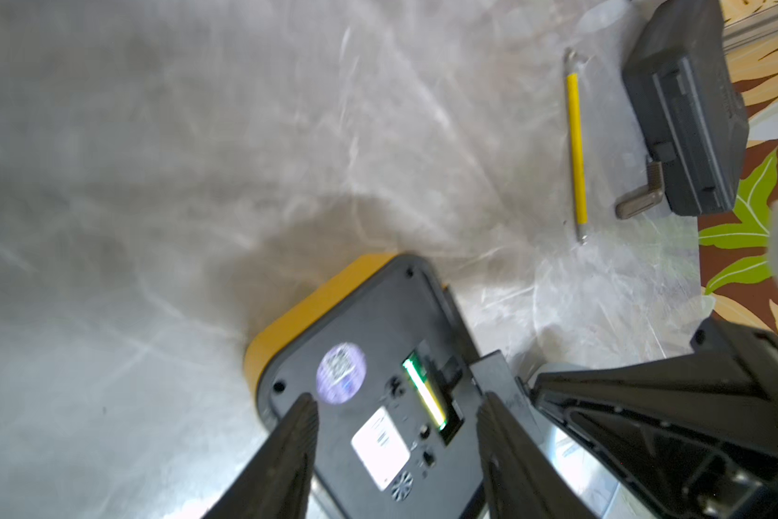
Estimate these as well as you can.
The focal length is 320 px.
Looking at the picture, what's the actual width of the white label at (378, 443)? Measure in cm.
2.1 centimetres.
